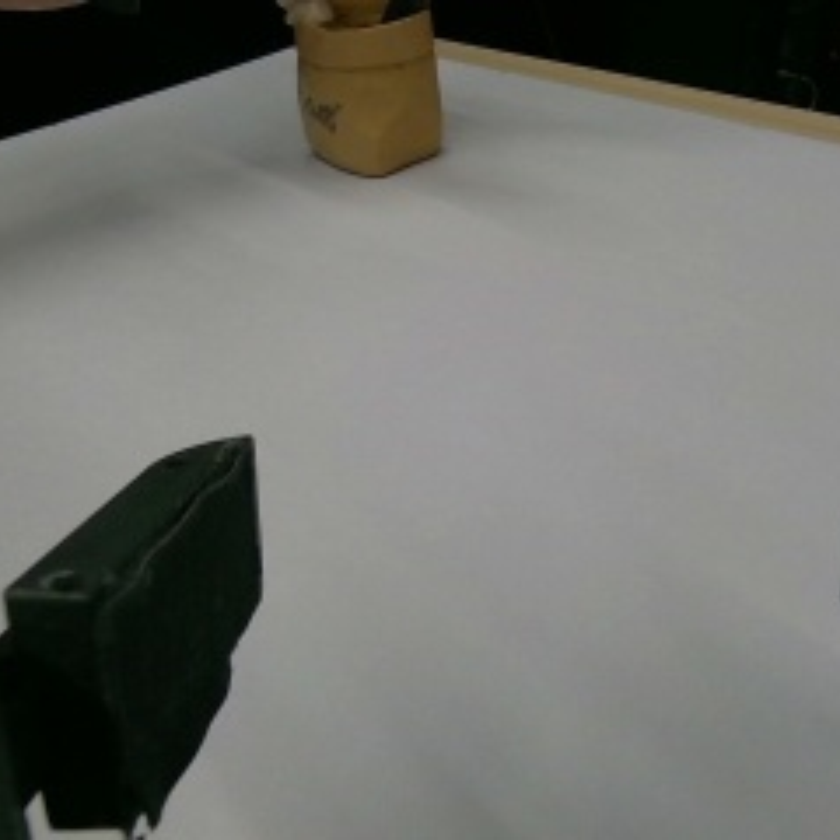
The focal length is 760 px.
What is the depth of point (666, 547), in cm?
21.1
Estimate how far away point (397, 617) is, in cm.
20.3
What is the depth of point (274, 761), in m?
0.176
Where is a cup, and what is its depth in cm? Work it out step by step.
Location: (372, 106)
Endpoints: (303, 101), (435, 90)
Size in pixels = √((435 - 303)² + (101 - 90)²) = 132 px
Real size ≈ 7.3 cm
Distance = focal length · real size / size in pixels = 760 · 7.3 / 132 = 42.0 cm
